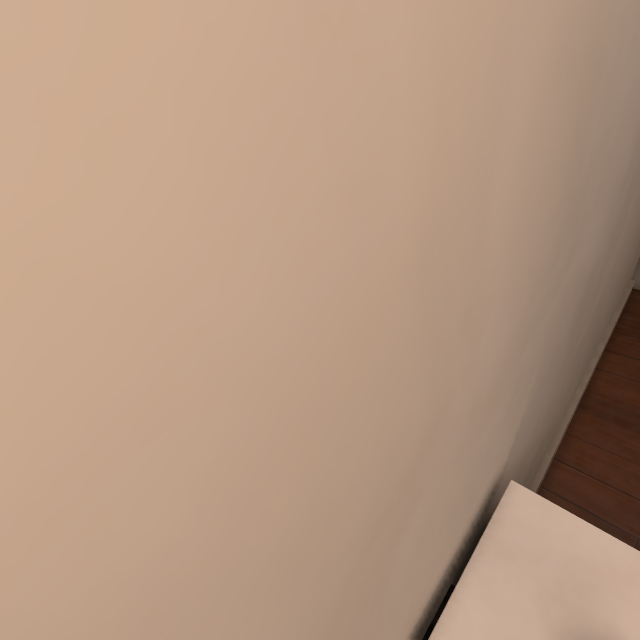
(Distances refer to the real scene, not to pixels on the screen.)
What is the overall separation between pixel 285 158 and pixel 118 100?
0.049 m

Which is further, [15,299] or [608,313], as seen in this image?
[608,313]

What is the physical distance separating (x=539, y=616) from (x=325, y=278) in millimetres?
623

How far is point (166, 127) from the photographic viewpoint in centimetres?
8.8

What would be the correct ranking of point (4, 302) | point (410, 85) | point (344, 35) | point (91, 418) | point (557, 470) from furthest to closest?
1. point (557, 470)
2. point (410, 85)
3. point (344, 35)
4. point (91, 418)
5. point (4, 302)

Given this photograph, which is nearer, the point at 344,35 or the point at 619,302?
the point at 344,35

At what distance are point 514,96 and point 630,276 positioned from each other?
2.052m

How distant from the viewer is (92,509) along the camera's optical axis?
10.4 cm

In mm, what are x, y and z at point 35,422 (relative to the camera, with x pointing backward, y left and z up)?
(-87, 70, -25)

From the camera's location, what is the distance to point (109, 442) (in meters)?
0.101

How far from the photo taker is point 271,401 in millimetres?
145

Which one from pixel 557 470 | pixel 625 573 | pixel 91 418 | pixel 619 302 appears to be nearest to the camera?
pixel 91 418

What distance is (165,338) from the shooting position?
0.341 ft

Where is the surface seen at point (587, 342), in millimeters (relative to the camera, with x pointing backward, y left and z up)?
(-1123, -850, -72)

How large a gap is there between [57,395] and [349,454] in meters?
0.157

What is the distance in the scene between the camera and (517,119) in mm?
234

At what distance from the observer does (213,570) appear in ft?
0.497

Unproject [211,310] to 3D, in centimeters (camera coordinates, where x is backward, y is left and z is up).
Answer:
(-11.2, 3.4, 0.3)

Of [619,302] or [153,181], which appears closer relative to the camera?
[153,181]

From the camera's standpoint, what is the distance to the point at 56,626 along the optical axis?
0.351ft

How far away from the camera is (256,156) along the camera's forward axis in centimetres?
10.7

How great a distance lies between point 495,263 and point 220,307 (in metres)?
0.250

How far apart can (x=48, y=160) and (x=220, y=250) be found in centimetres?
4.5
